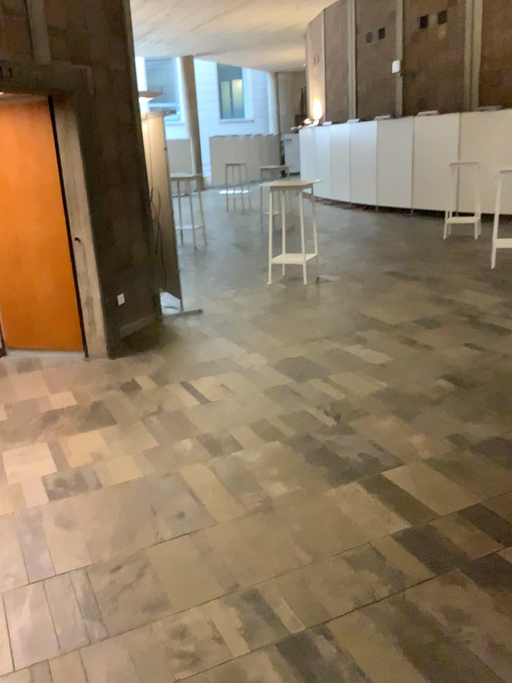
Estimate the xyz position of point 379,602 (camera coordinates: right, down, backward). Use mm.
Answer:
(449, 952, -2378)

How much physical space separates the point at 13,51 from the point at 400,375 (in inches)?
138

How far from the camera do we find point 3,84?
415 cm

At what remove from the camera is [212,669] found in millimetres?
2137

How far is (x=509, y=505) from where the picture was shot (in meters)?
2.91

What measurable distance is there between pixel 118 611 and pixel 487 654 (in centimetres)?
130

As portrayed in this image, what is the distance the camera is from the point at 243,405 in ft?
13.8

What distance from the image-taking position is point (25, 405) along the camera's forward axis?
4.46m

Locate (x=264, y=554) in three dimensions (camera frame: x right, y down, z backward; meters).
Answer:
(0.03, 0.88, -2.70)

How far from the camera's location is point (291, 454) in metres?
3.53

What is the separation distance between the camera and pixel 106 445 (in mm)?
3768

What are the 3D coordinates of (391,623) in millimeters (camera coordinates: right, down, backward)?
(471, 983, -2273)

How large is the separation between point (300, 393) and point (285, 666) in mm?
2324

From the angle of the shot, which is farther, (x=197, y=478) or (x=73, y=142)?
(x=73, y=142)

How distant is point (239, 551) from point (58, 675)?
0.85 m

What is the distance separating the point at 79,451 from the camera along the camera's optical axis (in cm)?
371

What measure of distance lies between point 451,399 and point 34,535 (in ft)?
8.42

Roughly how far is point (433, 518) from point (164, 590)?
3.95 feet

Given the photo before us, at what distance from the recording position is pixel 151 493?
3210 mm
